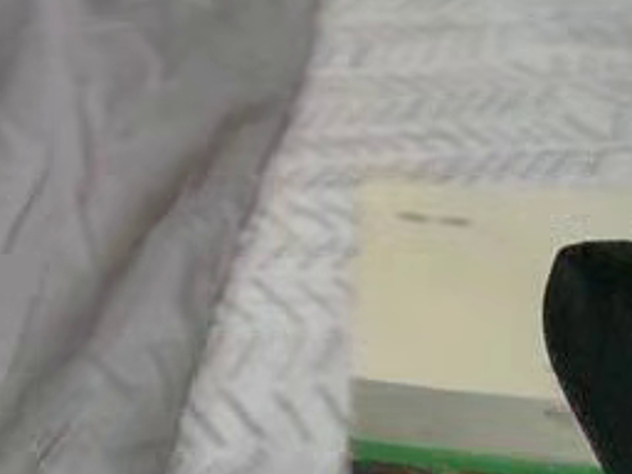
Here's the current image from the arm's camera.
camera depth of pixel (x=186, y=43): 62.8cm
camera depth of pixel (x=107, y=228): 49.3cm
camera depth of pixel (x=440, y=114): 62.5cm
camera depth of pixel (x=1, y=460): 41.1cm
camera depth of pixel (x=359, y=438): 43.0cm
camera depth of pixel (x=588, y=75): 65.8cm
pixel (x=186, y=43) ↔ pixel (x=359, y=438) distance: 30.4cm
